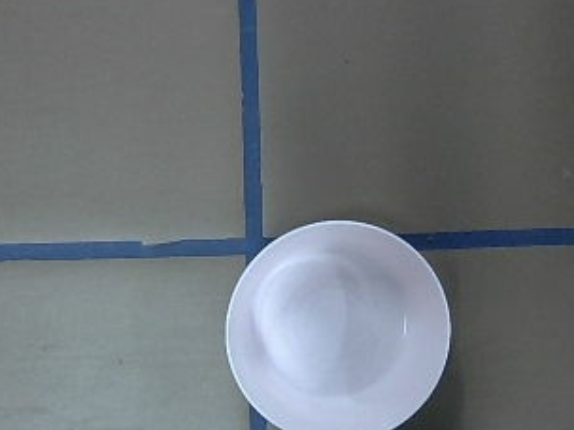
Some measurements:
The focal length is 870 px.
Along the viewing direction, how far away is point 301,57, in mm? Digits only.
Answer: 503
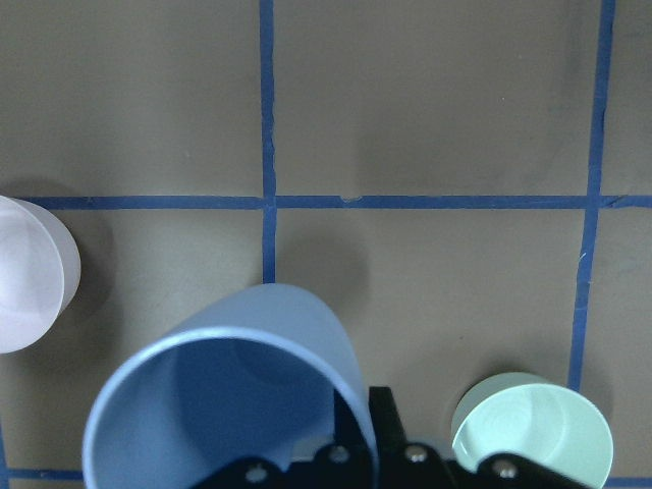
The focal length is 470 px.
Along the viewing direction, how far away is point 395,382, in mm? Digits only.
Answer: 383
